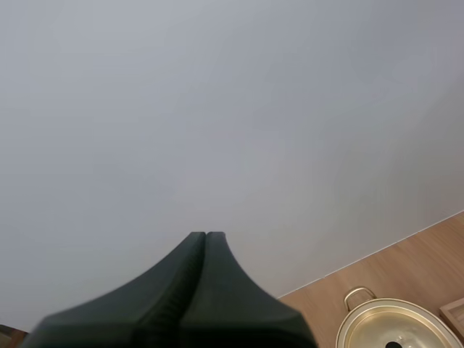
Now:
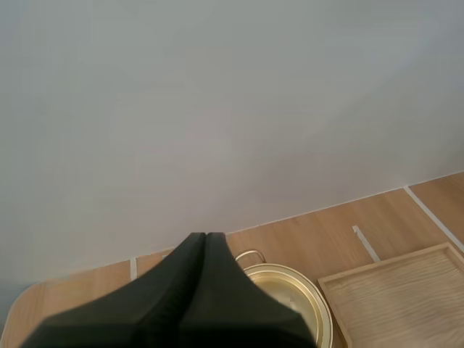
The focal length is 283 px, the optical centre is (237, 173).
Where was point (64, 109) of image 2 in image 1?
[182, 209]
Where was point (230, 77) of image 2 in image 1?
[294, 150]
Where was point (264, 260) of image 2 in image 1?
[374, 296]
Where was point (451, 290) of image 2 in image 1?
out of view
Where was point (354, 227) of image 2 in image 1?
out of view
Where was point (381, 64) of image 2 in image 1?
[430, 91]
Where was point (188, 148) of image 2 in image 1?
[276, 211]
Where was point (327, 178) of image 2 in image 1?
[416, 200]
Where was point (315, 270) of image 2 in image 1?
[435, 297]
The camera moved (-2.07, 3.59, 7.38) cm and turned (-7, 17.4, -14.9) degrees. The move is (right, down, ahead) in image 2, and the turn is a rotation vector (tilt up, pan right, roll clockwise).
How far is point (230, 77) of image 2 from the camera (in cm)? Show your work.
Same point in image 1: (294, 150)
Lens distortion: small
With the camera's turn undone = (294, 150) rotated by (7, -17.4, 14.9) degrees = (217, 120)
Parallax in y = 120 − 77 = 43 px
Pixels from centre = 120 − 173 = -53 px
Depth = (focal length × move down − pixels from centre × move ahead) / parallax = (283 × 3.59 − (-53) × 7.38) / 43 = (1015.97 − (-391.14)) / 43 = 1407.11 / 43 = 32.7 cm
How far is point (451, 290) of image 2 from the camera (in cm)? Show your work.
Same point in image 1: out of view, so can't triangulate
Estimated depth ≈ 47.0 cm
